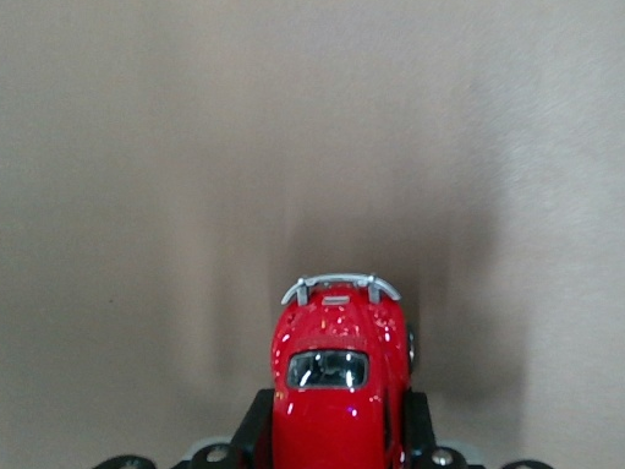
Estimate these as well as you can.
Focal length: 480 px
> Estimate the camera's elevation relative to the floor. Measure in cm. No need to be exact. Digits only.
16
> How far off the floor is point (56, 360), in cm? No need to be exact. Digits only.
0
